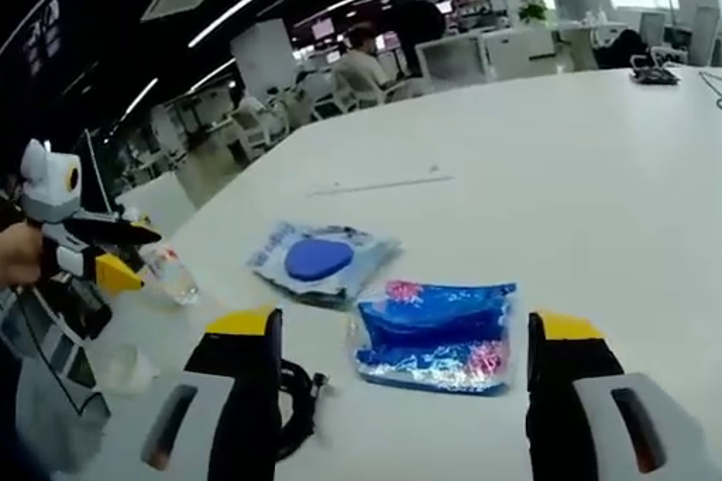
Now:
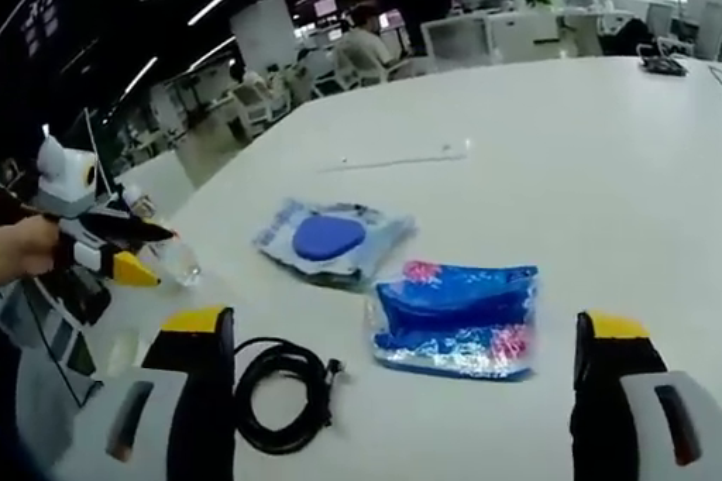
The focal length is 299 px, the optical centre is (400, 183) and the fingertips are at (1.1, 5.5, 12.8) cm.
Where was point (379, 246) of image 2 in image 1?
[365, 266]
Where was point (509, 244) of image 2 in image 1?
[491, 263]
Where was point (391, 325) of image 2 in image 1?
[373, 341]
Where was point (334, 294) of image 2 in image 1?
[321, 312]
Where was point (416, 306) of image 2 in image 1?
[397, 324]
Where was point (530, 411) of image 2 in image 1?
[506, 424]
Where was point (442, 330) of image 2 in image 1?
[421, 347]
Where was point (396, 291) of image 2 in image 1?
[379, 309]
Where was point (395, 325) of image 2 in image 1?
[378, 342]
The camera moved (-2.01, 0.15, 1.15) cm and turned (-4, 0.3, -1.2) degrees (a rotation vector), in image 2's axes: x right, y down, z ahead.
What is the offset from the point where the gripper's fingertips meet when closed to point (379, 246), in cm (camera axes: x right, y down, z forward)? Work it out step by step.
Same point in image 1: (365, 266)
Lens distortion: too large to triangulate
Depth by eye ≈ 32.8 cm
Right of the camera = (x − centre x) × depth ÷ focal length = (379 − 400) × 32.8 ÷ 299 = -2.3 cm
Down from the camera = (y − centre y) × depth ÷ focal length = (246 − 183) × 32.8 ÷ 299 = 6.9 cm
From the fingertips = (right, down, depth) − fingertips = (-2.3, 6.9, 32.8) − (1.1, 5.5, 12.8) = (-3.4, 1.4, 20.0) cm
Between the fingers? no
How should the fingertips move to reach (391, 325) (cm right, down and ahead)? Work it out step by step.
Same point in image 1: (373, 341)
Lens distortion: too large to triangulate
Depth by eye ≈ 23.0 cm
Right of the camera ≈ -0.8 cm
Down from the camera ≈ 11.9 cm
From the fingertips = (right, down, depth) − fingertips = (-0.8, 11.9, 23.0) − (1.1, 5.5, 12.8) = (-1.9, 6.4, 10.2) cm
Between the fingers? no
